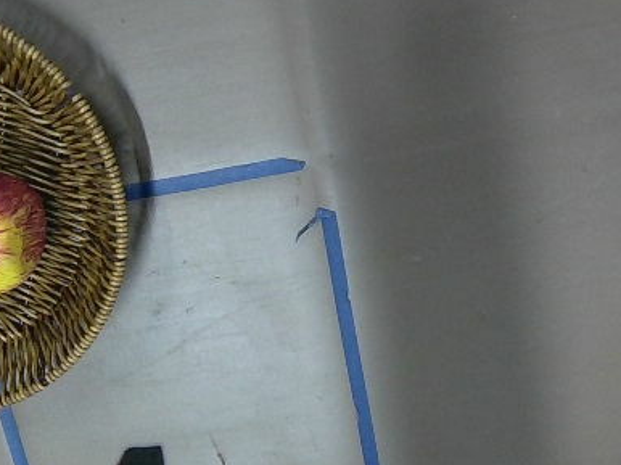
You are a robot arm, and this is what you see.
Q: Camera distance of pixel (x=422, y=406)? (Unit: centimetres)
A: Around 49 centimeters.
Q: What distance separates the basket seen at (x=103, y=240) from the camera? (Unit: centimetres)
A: Around 45 centimeters.
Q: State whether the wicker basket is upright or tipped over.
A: The wicker basket is upright.
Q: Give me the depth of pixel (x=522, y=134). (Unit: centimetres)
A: Around 45 centimeters.
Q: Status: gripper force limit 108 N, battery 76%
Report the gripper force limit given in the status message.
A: 108 N
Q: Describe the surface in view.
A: A plain grey surface marked with blue tape
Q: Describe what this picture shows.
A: A woven basket holding a red and yellow fruit, partly cut off at the left, sits on a grey surface marked with strips of blue tape.
